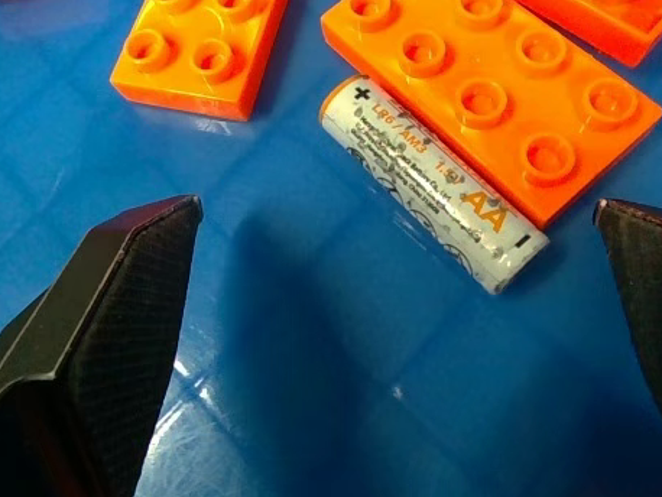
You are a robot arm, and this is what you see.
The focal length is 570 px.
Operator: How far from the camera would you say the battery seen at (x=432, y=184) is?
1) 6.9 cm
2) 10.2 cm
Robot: 2
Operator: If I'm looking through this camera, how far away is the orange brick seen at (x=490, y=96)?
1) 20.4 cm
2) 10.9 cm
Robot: 2
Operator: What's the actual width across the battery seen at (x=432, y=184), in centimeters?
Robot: 1.3 cm
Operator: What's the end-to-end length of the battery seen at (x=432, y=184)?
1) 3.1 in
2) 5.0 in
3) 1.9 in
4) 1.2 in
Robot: 3
